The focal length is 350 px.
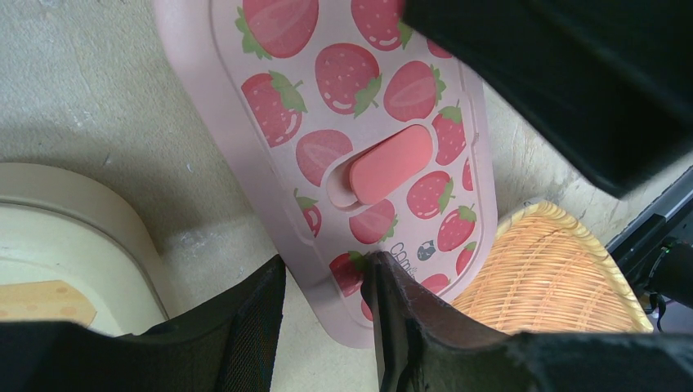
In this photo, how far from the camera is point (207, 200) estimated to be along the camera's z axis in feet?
0.512

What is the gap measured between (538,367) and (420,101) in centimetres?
10.8

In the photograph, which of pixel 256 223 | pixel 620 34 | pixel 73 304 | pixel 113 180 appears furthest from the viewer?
pixel 256 223

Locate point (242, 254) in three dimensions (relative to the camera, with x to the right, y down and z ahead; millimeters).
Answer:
(-54, 27, 173)

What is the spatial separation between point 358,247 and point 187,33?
92 millimetres

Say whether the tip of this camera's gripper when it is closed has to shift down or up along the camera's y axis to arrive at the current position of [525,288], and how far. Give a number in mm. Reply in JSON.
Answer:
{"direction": "down", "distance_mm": 51}

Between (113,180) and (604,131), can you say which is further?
(113,180)

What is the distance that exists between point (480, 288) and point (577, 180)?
0.412 feet

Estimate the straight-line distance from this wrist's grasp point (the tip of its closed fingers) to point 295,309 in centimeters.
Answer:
6.9

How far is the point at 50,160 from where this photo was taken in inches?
4.94

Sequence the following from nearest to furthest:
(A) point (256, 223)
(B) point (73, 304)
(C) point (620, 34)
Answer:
(C) point (620, 34) < (B) point (73, 304) < (A) point (256, 223)

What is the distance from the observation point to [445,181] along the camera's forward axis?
0.150 meters

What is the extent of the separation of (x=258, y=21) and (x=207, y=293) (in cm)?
13.0

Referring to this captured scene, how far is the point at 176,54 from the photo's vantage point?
0.089 meters

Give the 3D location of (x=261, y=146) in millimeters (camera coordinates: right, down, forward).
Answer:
(-28, -16, 107)

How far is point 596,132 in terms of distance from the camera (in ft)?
0.274

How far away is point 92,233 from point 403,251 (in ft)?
0.366

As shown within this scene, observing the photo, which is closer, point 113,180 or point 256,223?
point 113,180

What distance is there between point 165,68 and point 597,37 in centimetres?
13.6

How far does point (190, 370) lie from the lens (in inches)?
2.26

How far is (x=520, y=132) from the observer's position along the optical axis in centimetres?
23.7

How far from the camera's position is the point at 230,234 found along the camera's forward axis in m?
0.166

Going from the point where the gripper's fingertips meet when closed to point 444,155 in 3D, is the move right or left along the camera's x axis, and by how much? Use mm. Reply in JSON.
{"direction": "right", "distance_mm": 46}

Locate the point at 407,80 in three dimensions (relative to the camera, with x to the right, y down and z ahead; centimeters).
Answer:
(1.9, -4.2, 12.3)

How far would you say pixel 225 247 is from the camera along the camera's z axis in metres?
0.167

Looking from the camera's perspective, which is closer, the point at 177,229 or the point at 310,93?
the point at 310,93

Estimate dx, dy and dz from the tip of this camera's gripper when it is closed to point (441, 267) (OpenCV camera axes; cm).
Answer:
(5.2, 0.9, 2.3)
